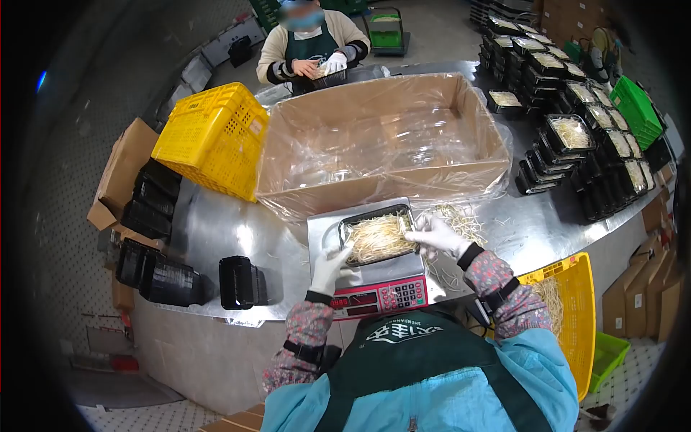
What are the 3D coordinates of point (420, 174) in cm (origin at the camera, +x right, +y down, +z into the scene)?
(16.7, -9.7, 53.2)

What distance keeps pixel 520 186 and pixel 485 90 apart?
21.19 inches

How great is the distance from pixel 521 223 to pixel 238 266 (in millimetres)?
1002

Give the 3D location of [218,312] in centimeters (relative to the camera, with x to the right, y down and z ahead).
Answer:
(-54.0, 39.7, 69.9)

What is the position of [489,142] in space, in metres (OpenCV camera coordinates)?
(0.410, -0.213, 0.555)

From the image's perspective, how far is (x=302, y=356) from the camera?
363 mm

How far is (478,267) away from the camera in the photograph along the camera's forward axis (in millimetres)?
362

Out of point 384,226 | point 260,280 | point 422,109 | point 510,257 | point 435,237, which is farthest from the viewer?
point 422,109

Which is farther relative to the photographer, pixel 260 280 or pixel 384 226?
pixel 260 280

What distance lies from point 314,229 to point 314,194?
0.10 m

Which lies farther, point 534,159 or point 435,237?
point 534,159

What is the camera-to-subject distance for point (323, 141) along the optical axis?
84.7 cm

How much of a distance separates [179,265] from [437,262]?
3.123 ft

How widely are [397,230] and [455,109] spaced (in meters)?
0.63

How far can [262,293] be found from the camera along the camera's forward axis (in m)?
0.70

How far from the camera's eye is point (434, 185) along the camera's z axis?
58.2 cm

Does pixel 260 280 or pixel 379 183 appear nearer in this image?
pixel 379 183

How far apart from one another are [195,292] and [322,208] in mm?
669

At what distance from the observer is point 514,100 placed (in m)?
0.70

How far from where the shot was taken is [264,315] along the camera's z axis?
1.29 m

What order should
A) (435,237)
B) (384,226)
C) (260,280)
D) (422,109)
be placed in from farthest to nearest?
1. (422,109)
2. (260,280)
3. (384,226)
4. (435,237)

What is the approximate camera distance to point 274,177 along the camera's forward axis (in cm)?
70.5

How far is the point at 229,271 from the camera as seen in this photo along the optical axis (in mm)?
686
